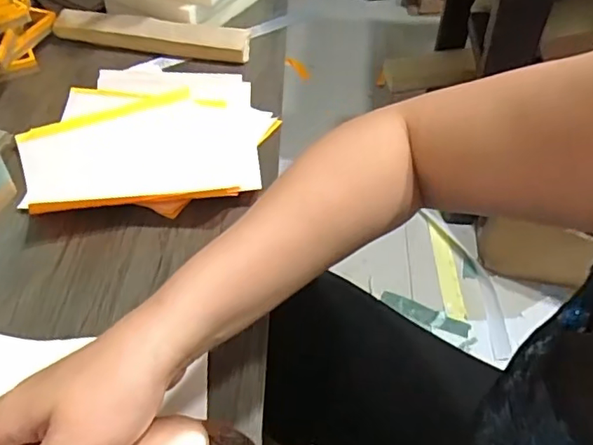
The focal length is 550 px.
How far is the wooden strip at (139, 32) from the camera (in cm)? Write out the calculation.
Opposite edges: (53, 25), (249, 48)
True size ≈ 27.6 cm
Size in pixels = sqrt((249 - 53)^2 + (48 - 25)^2) = 197 px
Depth = focal length * true size / size in pixels = 550 * 27.6 / 197 = 77.1 cm
